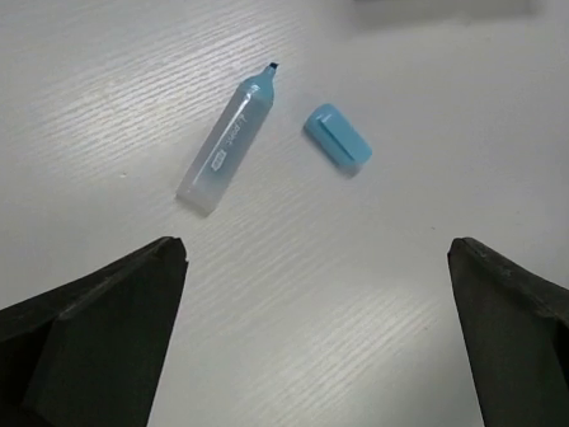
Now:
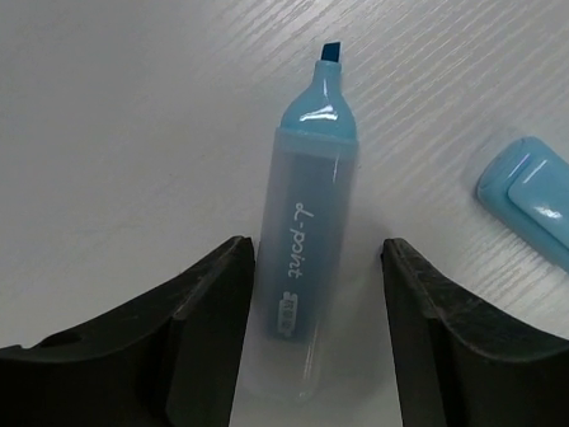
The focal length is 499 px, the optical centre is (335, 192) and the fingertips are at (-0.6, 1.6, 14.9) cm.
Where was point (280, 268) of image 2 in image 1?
[220, 139]
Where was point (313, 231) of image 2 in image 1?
[244, 128]
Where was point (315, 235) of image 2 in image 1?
[244, 130]
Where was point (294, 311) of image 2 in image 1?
[222, 159]
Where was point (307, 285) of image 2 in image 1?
[232, 148]
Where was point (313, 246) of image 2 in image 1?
[242, 134]
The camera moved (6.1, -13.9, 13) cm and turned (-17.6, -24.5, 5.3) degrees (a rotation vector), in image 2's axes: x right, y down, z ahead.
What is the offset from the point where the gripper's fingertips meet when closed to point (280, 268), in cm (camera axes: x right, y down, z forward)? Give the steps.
Same point in image 1: (220, 139)
Lens distortion: small
With the camera's turn undone = (220, 139) rotated by (17.6, 24.5, -5.3) degrees = (425, -26)
Shift in y = -26 − 268 = -294 px
Pixels from centre = -26 − 192 = -218 px
Depth = (focal length × move down − pixels from centre × move ahead) ÷ shift = (499 × (-13.9) − (-218) × 13) ÷ (-294) = (-6936.1 − (-2834)) ÷ (-294) = -4102.1 ÷ (-294) = 14.0 cm
Right of the camera = (x − centre x) × depth ÷ focal length = (280 − 335) × 14.0 ÷ 499 = -1.5 cm
Down from the camera = (y − centre y) × depth ÷ focal length = (268 − 192) × 14.0 ÷ 499 = 2.1 cm
Offset = (right, down, depth) − fingertips = (-1.5, 2.1, 14.0) − (-0.6, 1.6, 14.9) = (-0.9, 0.5, -0.9) cm
Between the fingers? yes
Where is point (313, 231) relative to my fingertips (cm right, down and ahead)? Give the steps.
Same point in image 1: (244, 128)
Lens distortion: small
With the camera's turn undone = (244, 128) rotated by (17.6, 24.5, -5.3) degrees = (450, -44)
Shift in y = -44 − 231 = -275 px
Pixels from centre = -44 − 192 = -236 px
Depth = (focal length × move down − pixels from centre × move ahead) ÷ shift = (499 × (-13.9) − (-236) × 13) ÷ (-275) = (-6936.1 − (-3068)) ÷ (-275) = -3868.1 ÷ (-275) = 14.1 cm
Right of the camera = (x − centre x) × depth ÷ focal length = (313 − 335) × 14.1 ÷ 499 = -0.6 cm
Down from the camera = (y − centre y) × depth ÷ focal length = (231 − 192) × 14.1 ÷ 499 = 1.1 cm
Offset = (right, down, depth) − fingertips = (-0.6, 1.1, 14.1) − (-0.6, 1.6, 14.9) = (0.0, -0.5, -0.8) cm
Between the fingers? yes
